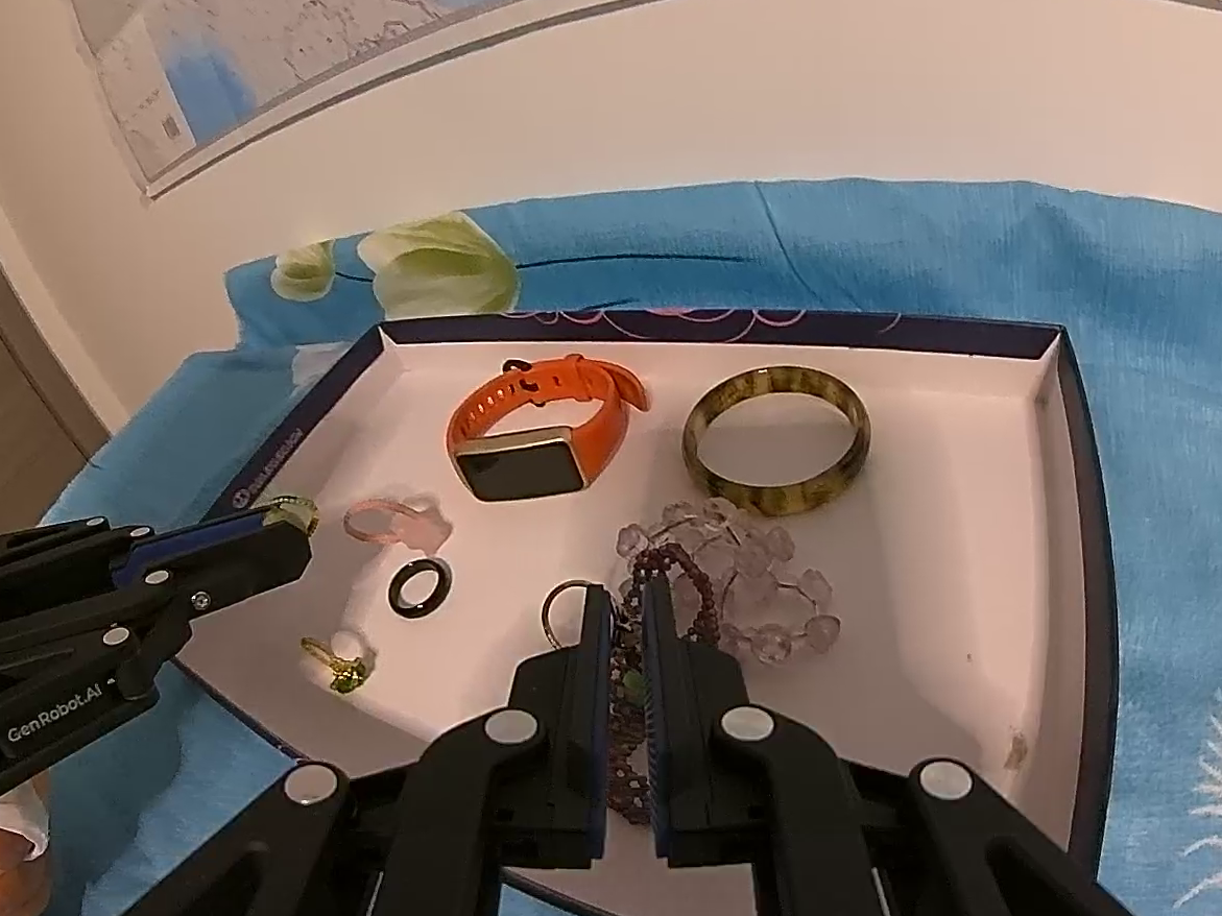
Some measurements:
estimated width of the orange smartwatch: 0.07 meters.
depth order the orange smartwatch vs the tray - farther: The orange smartwatch.
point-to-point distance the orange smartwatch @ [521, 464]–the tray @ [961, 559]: 0.14 meters.
